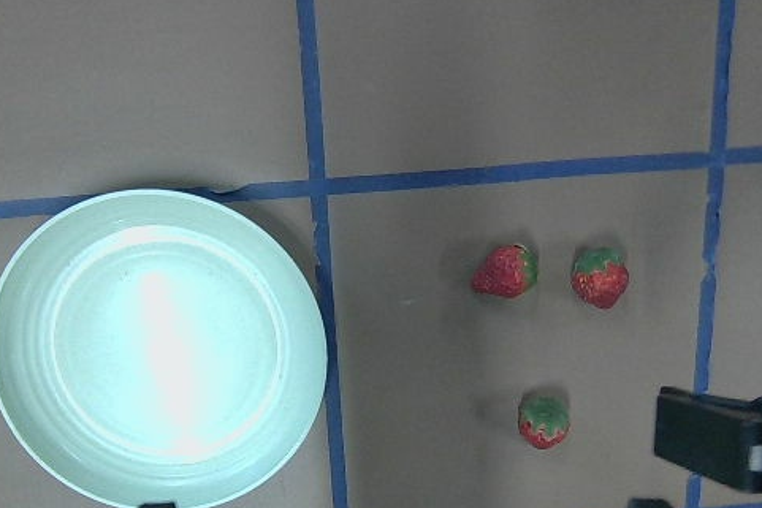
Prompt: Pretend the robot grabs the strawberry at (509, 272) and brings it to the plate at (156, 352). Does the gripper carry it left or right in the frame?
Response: left

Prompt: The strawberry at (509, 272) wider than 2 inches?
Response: no

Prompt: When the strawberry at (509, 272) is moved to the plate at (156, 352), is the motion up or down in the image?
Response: down

